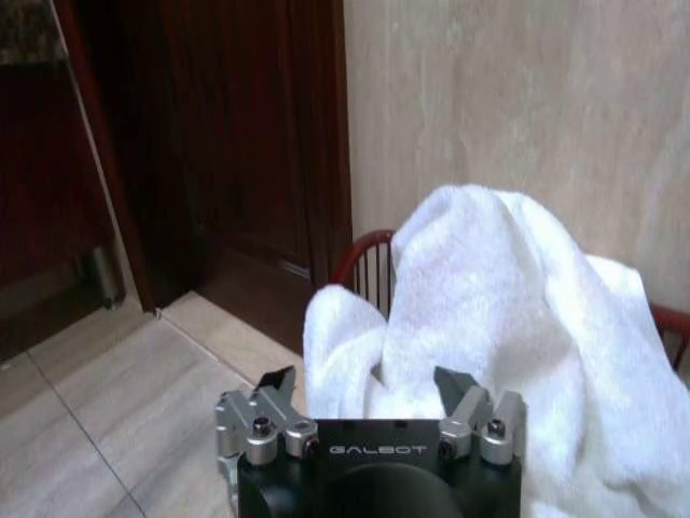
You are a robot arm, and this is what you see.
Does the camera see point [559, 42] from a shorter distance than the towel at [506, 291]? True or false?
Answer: False.
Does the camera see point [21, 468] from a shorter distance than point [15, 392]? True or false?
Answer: True.
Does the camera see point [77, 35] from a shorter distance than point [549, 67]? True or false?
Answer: False.
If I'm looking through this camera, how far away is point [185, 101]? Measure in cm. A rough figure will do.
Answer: Estimated at 85 cm.
